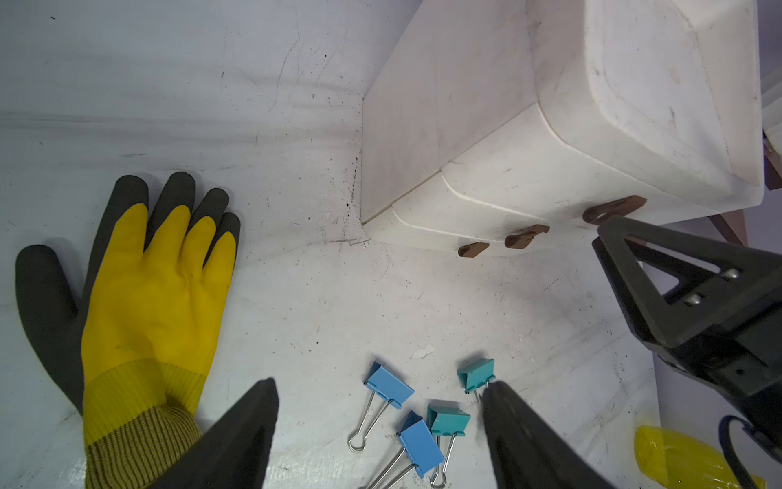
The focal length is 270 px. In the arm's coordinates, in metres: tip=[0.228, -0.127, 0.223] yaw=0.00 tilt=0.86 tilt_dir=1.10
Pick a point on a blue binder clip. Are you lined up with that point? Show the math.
Blue binder clip: at (384, 384)
Spot straight below the gripper: (286, 349)
Gap right in the image ≈ 0.103 m
Gap up in the image ≈ -0.037 m
Image right, in the arm's axes = (cos(yaw), sin(yaw)) = (cos(0.00), sin(0.00)) = (1.000, 0.000)
Image up, in the arm's axes = (-sin(yaw), cos(yaw)) = (0.000, 1.000)
Move = gap right × image right + gap up × image up = 0.103 × (1.000, 0.000) + (-0.037) × (0.000, 1.000) = (0.103, -0.037) m
Target = tip + move = (0.228, -0.127) + (0.103, -0.037) = (0.331, -0.164) m
Distance to move = √(0.103² + (-0.037)²) = 0.109 m
Lined up (within 0.02 m)? 0.109 ≥ 0.02, so no
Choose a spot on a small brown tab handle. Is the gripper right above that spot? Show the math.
Small brown tab handle: at (620, 208)
Spot straight below the gripper: (286, 349)
Gap right in the image ≈ 0.203 m
Gap up in the image ≈ 0.103 m
Image right, in the arm's axes = (cos(yaw), sin(yaw)) = (cos(0.00), sin(0.00)) = (1.000, 0.000)
Image up, in the arm's axes = (-sin(yaw), cos(yaw)) = (0.000, 1.000)
Move = gap right × image right + gap up × image up = 0.203 × (1.000, 0.000) + 0.103 × (0.000, 1.000) = (0.203, 0.103) m
Target = tip + move = (0.228, -0.127) + (0.203, 0.103) = (0.431, -0.024) m
Distance to move = √(0.203² + 0.103²) = 0.228 m
Lined up (within 0.02 m)? 0.228 ≥ 0.02, so no
